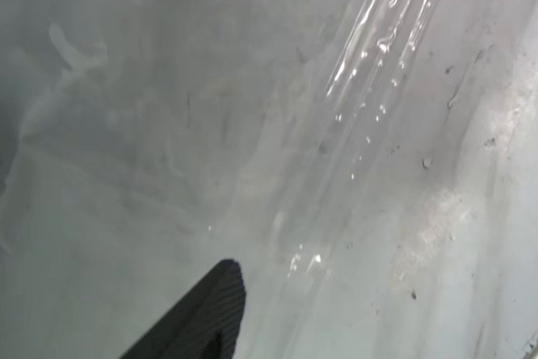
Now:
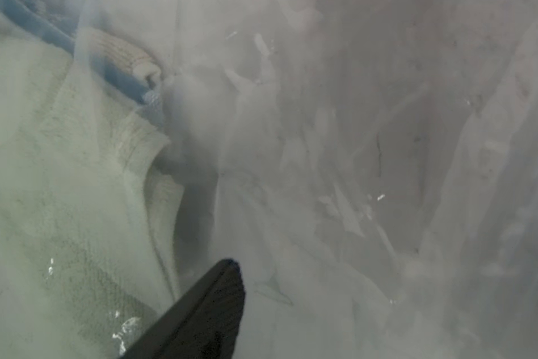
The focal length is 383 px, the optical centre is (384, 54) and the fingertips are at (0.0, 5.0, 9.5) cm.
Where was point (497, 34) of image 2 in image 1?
[294, 24]
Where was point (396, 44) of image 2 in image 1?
[217, 29]
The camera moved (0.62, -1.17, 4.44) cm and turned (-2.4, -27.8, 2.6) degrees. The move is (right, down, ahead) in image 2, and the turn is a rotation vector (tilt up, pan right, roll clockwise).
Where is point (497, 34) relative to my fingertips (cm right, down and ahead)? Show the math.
In image 1: (294, 24)
Lens distortion: small
With the camera's turn undone = (294, 24) rotated by (2.4, 27.8, -2.6) degrees = (482, 7)
Shift in y = 7 - 34 = -27 px
Pixels from centre = 7 - 54 = -47 px
Depth = (focal length * move down - pixels from centre * move ahead) / shift = (383 * (-1.17) - (-47) * 4.44) / (-27) = (-448.11 - (-208.68)) / (-27) = -239.43 / (-27) = 8.9 cm
Right of the camera = (x - centre x) * depth / focal length = (497 - 384) * 8.9 / 383 = 2.6 cm
Down from the camera = (y - centre y) * depth / focal length = (34 - 54) * 8.9 / 383 = -0.5 cm
From the fingertips = (right, down, depth) - fingertips = (2.6, -0.5, 8.9) - (0.0, 5.0, 9.5) = (2.6, -5.5, -0.6) cm
Is that point where the fingertips would close? no
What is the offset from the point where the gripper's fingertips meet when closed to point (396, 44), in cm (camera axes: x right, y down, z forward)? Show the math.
In image 1: (217, 29)
Lens distortion: small
With the camera's turn undone = (217, 29) rotated by (2.4, 27.8, -2.6) degrees = (411, 18)
Shift in y = 18 - 44 = -26 px
Pixels from centre = 18 - 54 = -36 px
Depth = (focal length * move down - pixels from centre * move ahead) / shift = (383 * (-1.17) - (-36) * 4.44) / (-26) = (-448.11 - (-159.84)) / (-26) = -288.27 / (-26) = 11.1 cm
Right of the camera = (x - centre x) * depth / focal length = (396 - 384) * 11.1 / 383 = 0.3 cm
Down from the camera = (y - centre y) * depth / focal length = (44 - 54) * 11.1 / 383 = -0.3 cm
From the fingertips = (right, down, depth) - fingertips = (0.3, -0.3, 11.1) - (0.0, 5.0, 9.5) = (0.3, -5.3, 1.6) cm
Is that point where the fingertips would close? no
